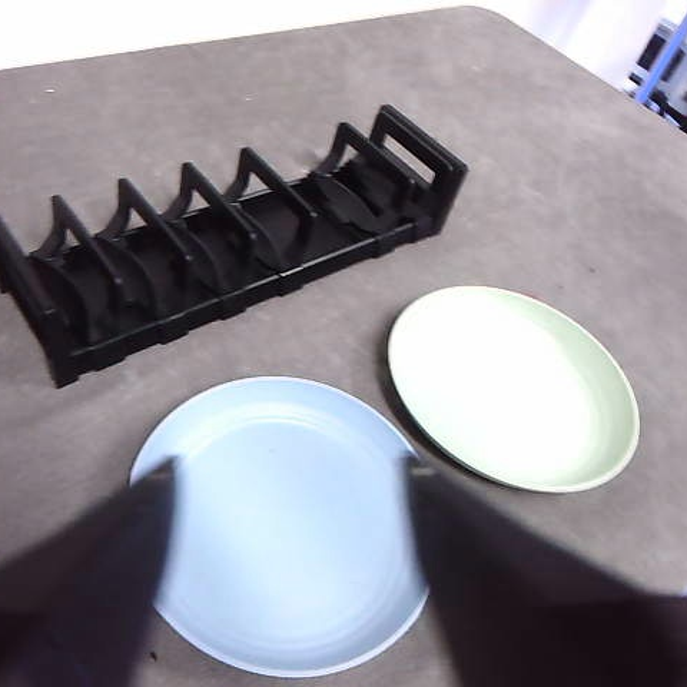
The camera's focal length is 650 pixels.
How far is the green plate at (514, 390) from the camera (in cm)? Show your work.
Physical size ≈ 20.2 cm
Opposite edges: (397, 319), (629, 459)
Size in pixels = √((629 − 397)² + (459 − 319)²) = 271 px
Distance from the camera = focal length × physical size ÷ size in pixels = 650 × 20.2 ÷ 271 = 48.5 cm
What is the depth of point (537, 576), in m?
0.08
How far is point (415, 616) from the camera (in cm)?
38.2
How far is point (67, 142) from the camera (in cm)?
64.8
